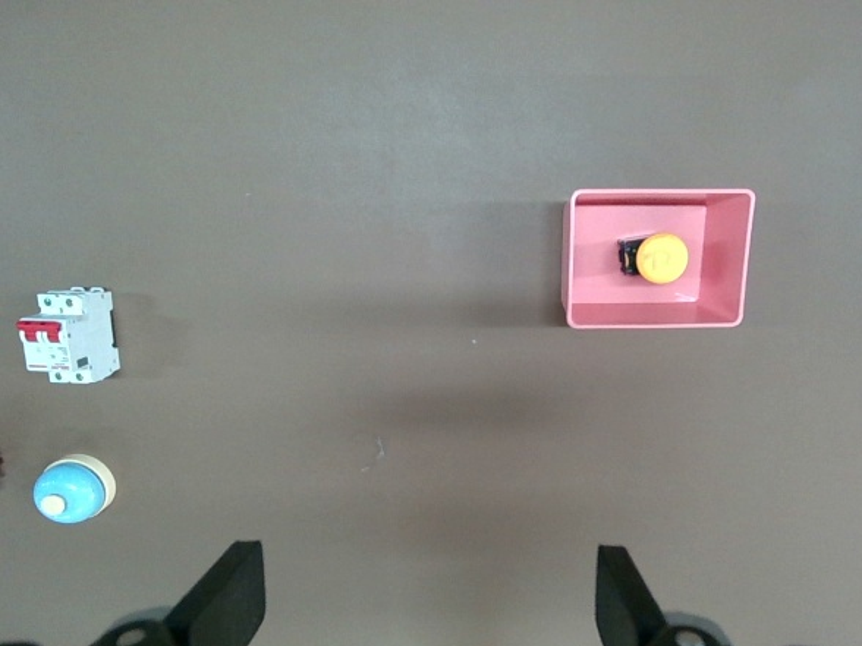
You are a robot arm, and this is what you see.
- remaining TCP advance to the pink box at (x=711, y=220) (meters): 0.349
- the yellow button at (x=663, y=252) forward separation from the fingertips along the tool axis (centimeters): 28.0
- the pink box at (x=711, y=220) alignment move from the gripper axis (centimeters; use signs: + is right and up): [+22.4, +13.8]
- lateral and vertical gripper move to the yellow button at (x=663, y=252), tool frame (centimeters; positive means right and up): [+15.9, +10.5]
